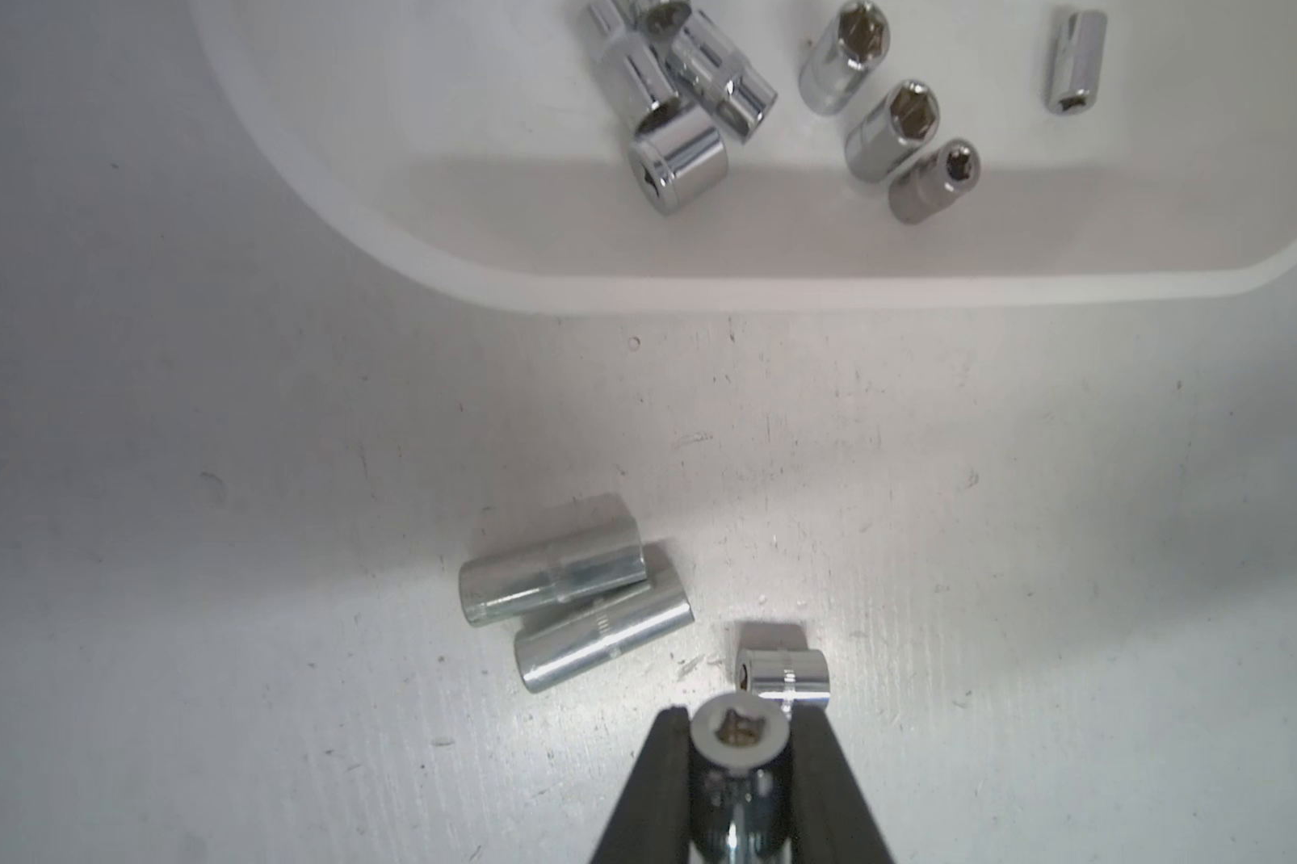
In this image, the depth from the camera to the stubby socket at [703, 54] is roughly 15.4 cm.
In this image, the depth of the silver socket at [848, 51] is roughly 15.2 cm.
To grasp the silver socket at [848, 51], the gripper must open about 1.7 cm.
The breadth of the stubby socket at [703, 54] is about 1.7 cm.
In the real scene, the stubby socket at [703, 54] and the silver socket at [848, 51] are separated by 4.1 cm, point to point.
